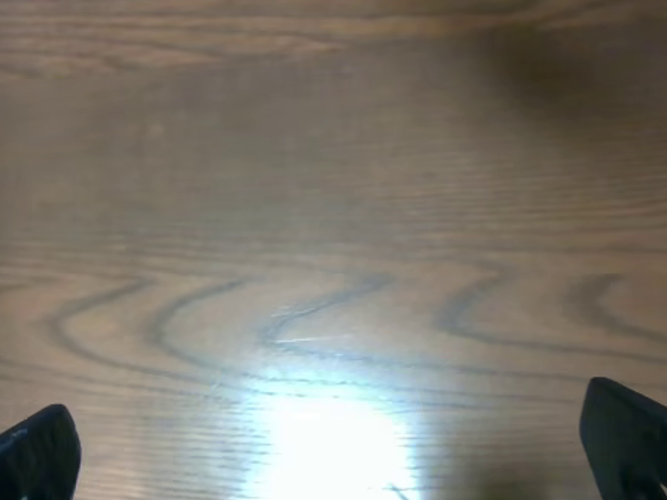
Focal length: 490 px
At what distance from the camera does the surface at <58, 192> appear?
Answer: Its depth is about 42.0 cm.
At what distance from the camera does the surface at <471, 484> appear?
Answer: Its depth is about 36.3 cm.
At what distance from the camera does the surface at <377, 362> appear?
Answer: Its depth is about 37.6 cm.
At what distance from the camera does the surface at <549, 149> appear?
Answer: Its depth is about 36.1 cm.
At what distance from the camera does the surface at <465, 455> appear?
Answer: Its depth is about 36.4 cm.
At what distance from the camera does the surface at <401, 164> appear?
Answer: Its depth is about 37.7 cm.
